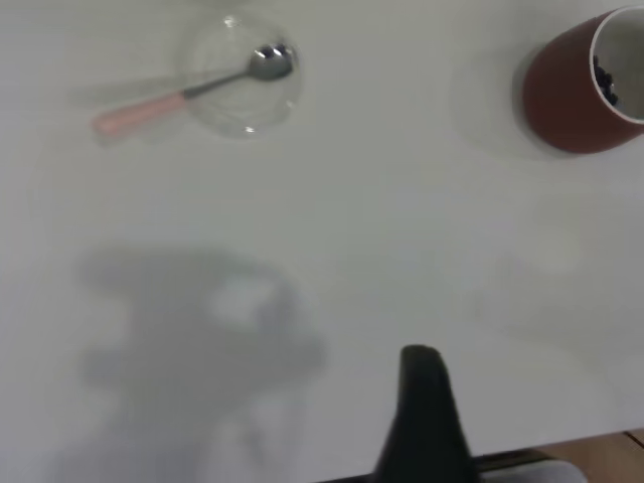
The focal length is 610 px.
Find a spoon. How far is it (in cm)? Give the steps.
Location: (272, 60)
Edges: (92, 123), (293, 54)
Apparent span = √((293 − 92)² + (123 − 54)²) = 213 px
True span ≈ 14.9 cm
Depth = focal length × true span / apparent span = 610 × 14.9 / 213 = 42.7 cm
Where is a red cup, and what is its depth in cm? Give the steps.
Location: (571, 115)
Edges: (583, 23), (583, 153)
Apparent span = 153 − 23 = 130 px
True span ≈ 9.1 cm
Depth = focal length × true span / apparent span = 610 × 9.1 / 130 = 42.7 cm
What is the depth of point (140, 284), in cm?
42.2
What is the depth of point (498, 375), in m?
0.47
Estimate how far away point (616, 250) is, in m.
0.49
